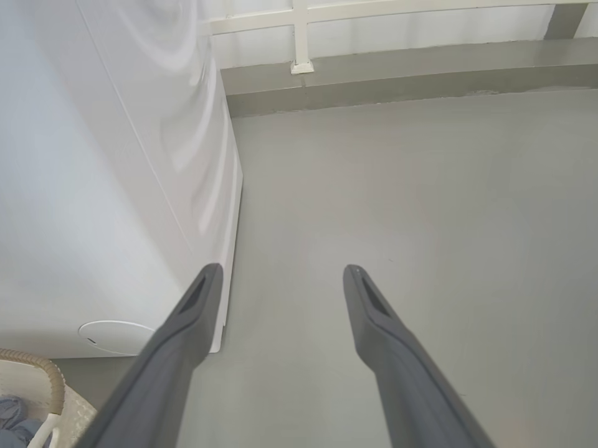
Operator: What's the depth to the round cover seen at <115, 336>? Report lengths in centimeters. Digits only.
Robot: 34.6
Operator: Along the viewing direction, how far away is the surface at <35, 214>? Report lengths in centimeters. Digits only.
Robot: 20.3
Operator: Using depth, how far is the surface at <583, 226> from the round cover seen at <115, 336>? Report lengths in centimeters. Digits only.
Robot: 72.2
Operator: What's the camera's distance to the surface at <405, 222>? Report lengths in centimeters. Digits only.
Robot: 56.4
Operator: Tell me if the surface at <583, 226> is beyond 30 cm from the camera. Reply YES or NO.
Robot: YES
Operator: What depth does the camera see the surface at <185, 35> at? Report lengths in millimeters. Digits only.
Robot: 341
